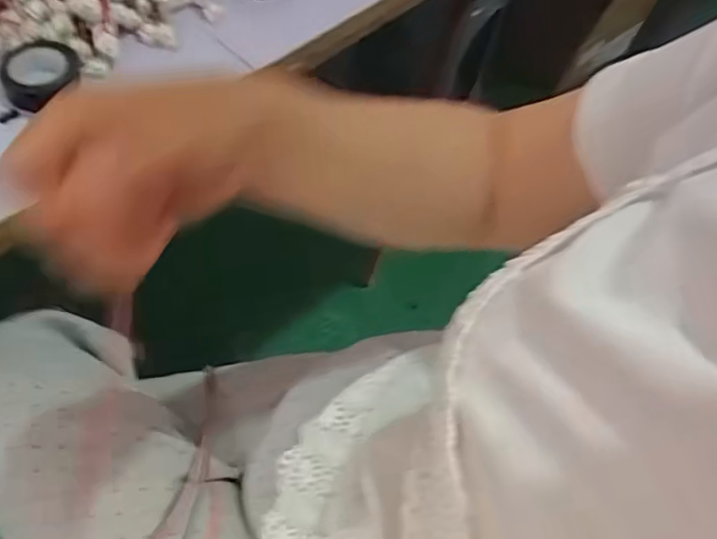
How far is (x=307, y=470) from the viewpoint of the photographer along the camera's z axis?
16.78 inches

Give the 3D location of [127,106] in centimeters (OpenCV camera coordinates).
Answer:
(-9.0, -6.3, 22.8)

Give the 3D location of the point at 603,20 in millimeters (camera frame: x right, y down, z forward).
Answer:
(575, -597, 1616)

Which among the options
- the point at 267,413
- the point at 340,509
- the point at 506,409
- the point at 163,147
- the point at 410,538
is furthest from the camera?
the point at 267,413

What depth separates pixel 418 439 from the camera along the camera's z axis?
1.257 feet

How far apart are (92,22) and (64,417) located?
1.042ft

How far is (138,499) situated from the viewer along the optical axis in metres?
0.414

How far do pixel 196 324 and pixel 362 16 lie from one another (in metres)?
0.638

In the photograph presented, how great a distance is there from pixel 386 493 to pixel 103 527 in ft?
0.668

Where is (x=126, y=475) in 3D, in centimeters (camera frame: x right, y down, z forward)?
(-17.1, 15.2, 42.5)

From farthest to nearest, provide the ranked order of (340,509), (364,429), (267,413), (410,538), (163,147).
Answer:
(267,413)
(364,429)
(340,509)
(410,538)
(163,147)

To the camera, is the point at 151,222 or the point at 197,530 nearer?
the point at 151,222

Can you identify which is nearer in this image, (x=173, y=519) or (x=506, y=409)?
(x=506, y=409)

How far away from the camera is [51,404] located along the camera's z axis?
43.3cm

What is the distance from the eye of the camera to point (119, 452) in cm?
43.3

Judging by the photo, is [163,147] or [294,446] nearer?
[163,147]

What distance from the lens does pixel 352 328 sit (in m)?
1.244

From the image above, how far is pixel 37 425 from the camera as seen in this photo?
1.378ft

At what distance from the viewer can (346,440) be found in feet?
1.427

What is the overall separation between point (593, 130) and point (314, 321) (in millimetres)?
907

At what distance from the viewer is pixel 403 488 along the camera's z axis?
0.364m

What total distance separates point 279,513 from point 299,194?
8.85 inches
